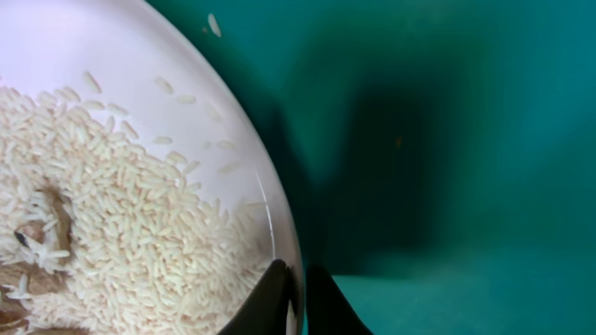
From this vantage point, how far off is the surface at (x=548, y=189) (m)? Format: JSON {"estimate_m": 0.080}
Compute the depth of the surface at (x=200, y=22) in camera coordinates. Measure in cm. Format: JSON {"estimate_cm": 9.0}
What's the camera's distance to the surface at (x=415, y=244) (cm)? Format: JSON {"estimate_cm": 9.4}
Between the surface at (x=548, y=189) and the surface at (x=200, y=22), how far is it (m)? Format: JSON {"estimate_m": 0.109}
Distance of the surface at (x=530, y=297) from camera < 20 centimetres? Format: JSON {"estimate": true}
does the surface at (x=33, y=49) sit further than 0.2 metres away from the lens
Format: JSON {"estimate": false}
